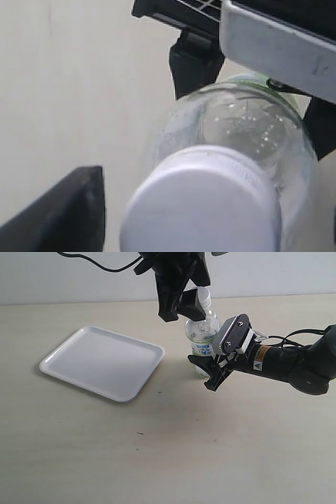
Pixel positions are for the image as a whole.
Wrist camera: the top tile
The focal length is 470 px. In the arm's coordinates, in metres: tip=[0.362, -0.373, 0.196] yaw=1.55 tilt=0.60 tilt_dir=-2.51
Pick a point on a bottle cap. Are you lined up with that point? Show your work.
Bottle cap: at (201, 231)
Where the gripper would land if lowered vertically: (226, 203)
Error right in the picture ≈ -0.003 m
Error up in the picture ≈ -0.005 m
Picture right, in the arm's axes = (cos(yaw), sin(yaw)) = (cos(1.55), sin(1.55)) = (0.021, 1.000)
Picture up, in the arm's axes = (-sin(yaw), cos(yaw)) = (-1.000, 0.021)
Move = error right * picture right + error up * picture up = -0.003 * (0.021, 1.000) + (-0.005) * (-1.000, 0.021) = (0.005, -0.003) m
New position = tip + move = (0.362, -0.373) + (0.005, -0.003) = (0.367, -0.376) m
Length of the move = sqrt(0.005^2 + (-0.003)^2) = 0.006 m
Lined up (within 0.02 m)? 0.006 < 0.02, so yes
